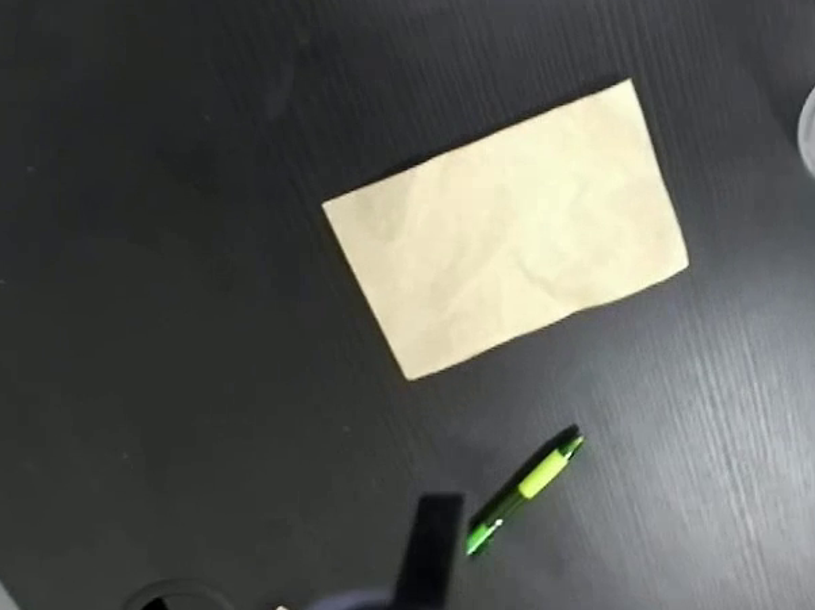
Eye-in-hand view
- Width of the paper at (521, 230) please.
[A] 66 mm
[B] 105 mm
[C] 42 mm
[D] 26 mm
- [B] 105 mm
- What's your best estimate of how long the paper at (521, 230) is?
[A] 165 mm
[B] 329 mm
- [A] 165 mm
